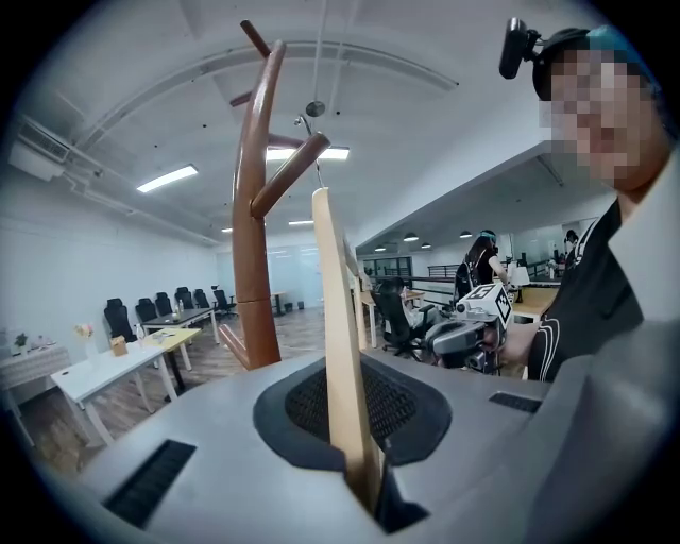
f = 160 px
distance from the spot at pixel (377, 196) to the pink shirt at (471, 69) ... Not in this picture
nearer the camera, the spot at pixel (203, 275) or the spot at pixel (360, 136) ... The spot at pixel (360, 136)
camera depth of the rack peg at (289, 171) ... 0.4 feet
